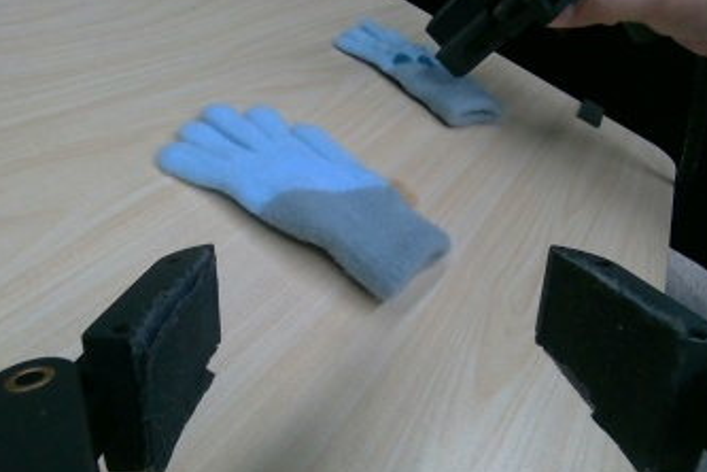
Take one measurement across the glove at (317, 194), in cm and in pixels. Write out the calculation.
True size ~ 13.3 cm
Opposite edges: (194, 121), (431, 262)
Apparent size = sqrt((431 - 194)**2 + (262 - 121)**2) = 276 px
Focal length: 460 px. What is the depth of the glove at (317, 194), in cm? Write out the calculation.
Distance from the camera = focal length * true size / apparent size = 460 * 13.3 / 276 = 22.2 cm
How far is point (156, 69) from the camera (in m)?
0.254
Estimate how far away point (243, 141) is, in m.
0.225
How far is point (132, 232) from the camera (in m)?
0.178
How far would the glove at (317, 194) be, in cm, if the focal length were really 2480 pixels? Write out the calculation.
Distance from the camera = focal length * true size / apparent size = 2480 * 13.3 / 276 = 119.5 cm
